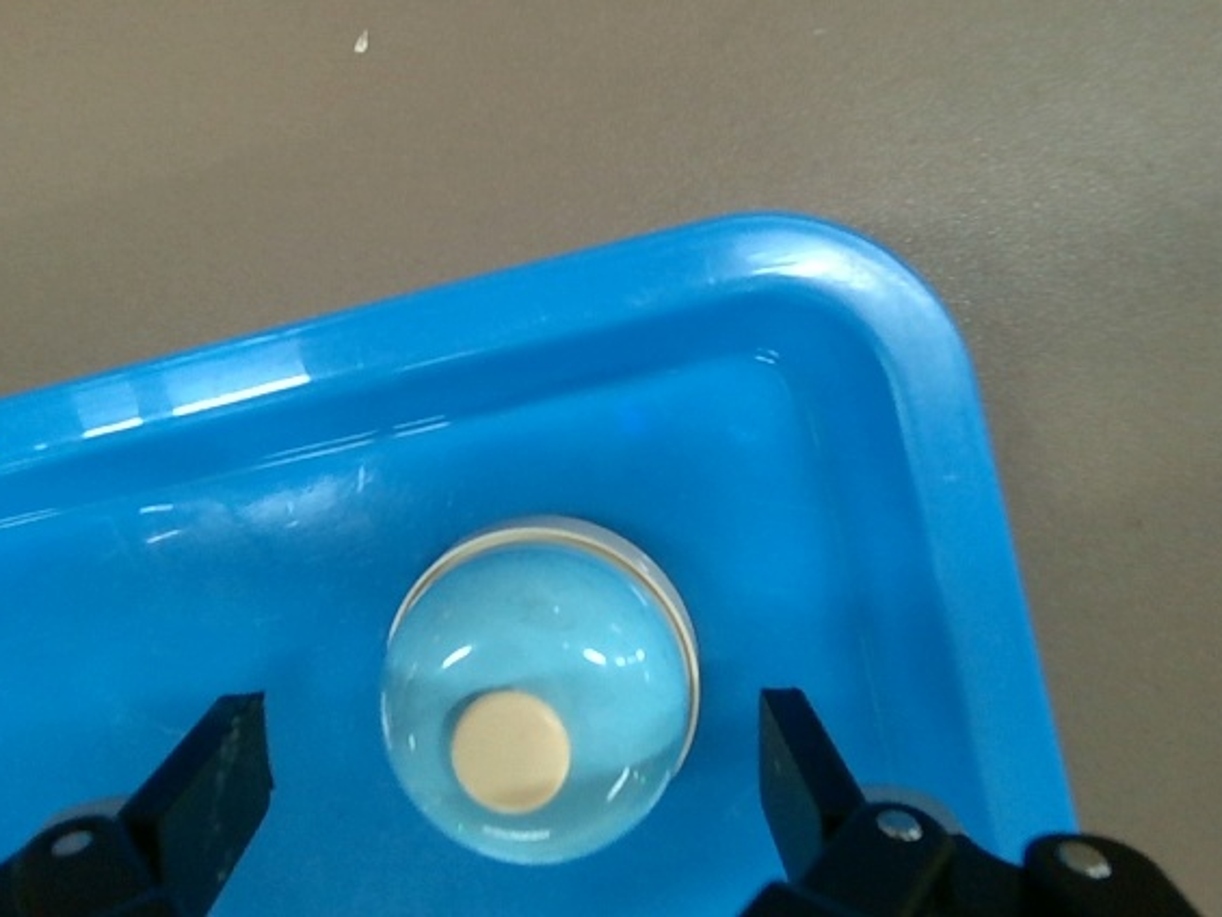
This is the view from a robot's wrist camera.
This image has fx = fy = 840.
Operator: Quick one: depth of the tray near column 122, row 548? [centimeters]
Robot: 19.0 centimeters
Operator: Not the length, the width: how wide is the cream button near column 511, row 749? [centimeters]
Robot: 1.9 centimeters
